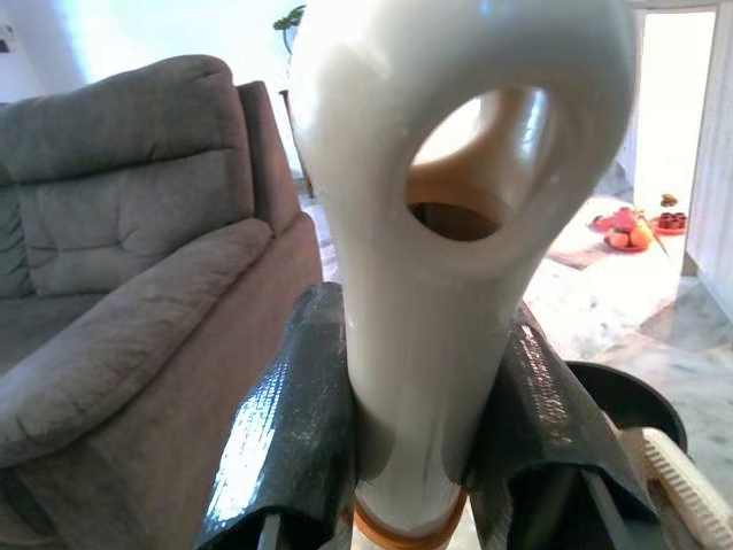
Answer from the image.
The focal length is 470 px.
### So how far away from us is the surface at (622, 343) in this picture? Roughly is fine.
121 centimeters

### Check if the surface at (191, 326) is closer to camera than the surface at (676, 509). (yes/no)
No

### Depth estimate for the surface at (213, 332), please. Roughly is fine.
89 centimeters

